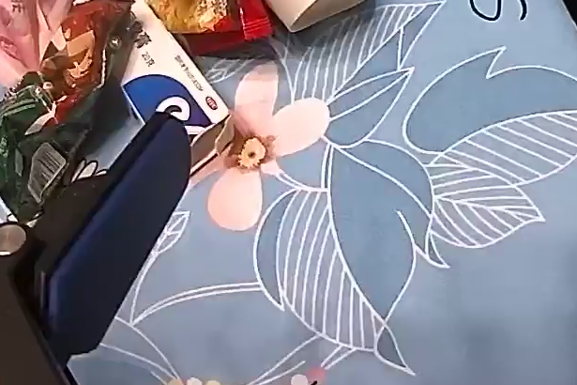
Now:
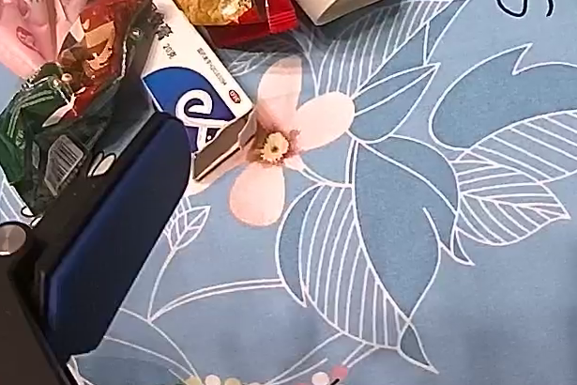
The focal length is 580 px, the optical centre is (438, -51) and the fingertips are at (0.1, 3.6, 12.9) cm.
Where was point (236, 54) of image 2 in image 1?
[214, 62]
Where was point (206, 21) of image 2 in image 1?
[183, 29]
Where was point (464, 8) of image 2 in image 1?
[438, 13]
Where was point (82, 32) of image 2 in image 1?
[63, 41]
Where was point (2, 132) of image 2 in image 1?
out of view
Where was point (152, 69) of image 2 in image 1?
[131, 76]
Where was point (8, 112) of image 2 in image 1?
out of view
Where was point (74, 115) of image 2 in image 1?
[56, 122]
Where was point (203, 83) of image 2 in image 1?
[180, 90]
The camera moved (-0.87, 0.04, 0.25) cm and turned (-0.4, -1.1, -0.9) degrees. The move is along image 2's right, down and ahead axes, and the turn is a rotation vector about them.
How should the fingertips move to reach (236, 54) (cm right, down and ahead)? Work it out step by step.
Match in image 1: (214, 62)
Lens distortion: too large to triangulate
Depth by eye ≈ 29.9 cm
Right of the camera ≈ -11.0 cm
Down from the camera ≈ 5.7 cm
From the fingertips = (right, down, depth) − fingertips = (-11.0, 5.7, 29.9) − (0.1, 3.6, 12.9) = (-11.1, 2.1, 17.0) cm
Would the fingertips close on that exact spot? no
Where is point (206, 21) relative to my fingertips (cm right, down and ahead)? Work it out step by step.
Match in image 1: (183, 29)
Lens distortion: too large to triangulate
Depth by eye ≈ 27.2 cm
Right of the camera ≈ -11.6 cm
Down from the camera ≈ 3.6 cm
From the fingertips = (right, down, depth) − fingertips = (-11.6, 3.6, 27.2) − (0.1, 3.6, 12.9) = (-11.7, 0.0, 14.3) cm
Would the fingertips close on that exact spot? no
